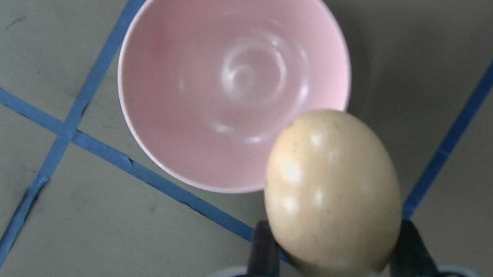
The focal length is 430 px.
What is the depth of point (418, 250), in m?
0.132
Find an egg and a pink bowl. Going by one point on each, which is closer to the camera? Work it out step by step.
Egg: pixel (331, 187), depth ~ 12.1 cm
Pink bowl: pixel (234, 50), depth ~ 28.6 cm
Compare the depths: 12.1 < 28.6
Closer: egg
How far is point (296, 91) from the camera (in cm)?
28.8
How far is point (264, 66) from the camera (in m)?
0.288
